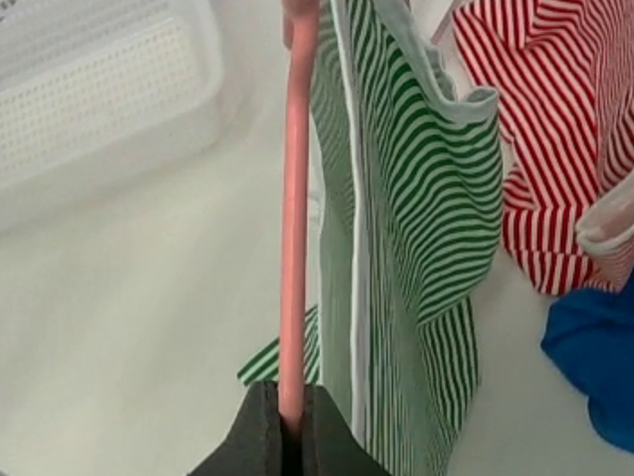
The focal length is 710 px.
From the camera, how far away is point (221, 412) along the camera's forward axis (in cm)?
59.1

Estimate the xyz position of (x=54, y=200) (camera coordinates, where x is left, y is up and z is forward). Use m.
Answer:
(0.264, 0.037, 0.707)

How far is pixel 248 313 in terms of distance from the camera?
630mm

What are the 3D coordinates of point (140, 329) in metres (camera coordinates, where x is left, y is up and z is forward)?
(0.164, -0.086, 0.648)

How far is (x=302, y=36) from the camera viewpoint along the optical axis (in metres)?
0.118

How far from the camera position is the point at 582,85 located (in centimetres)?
62.7

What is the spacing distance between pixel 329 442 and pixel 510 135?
0.577 meters

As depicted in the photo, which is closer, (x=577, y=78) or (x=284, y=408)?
(x=284, y=408)

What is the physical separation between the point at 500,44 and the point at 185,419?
1.464ft

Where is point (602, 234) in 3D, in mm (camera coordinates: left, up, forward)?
(-155, 1, 387)

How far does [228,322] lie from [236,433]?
52.9 centimetres

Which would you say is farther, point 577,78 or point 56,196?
point 56,196

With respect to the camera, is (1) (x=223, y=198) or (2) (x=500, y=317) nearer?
(2) (x=500, y=317)

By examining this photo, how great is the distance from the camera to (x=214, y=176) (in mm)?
709

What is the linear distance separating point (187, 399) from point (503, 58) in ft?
1.393

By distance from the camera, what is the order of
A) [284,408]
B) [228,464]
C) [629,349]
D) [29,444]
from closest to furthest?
[228,464]
[284,408]
[629,349]
[29,444]

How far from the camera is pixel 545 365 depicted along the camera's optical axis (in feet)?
1.807

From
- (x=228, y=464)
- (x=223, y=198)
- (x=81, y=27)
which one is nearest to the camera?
(x=228, y=464)

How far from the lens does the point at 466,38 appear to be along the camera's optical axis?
2.265 ft

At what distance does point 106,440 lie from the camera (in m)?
0.602

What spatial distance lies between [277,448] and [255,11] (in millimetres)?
757

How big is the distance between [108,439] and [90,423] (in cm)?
2.5

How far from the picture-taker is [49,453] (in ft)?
2.000
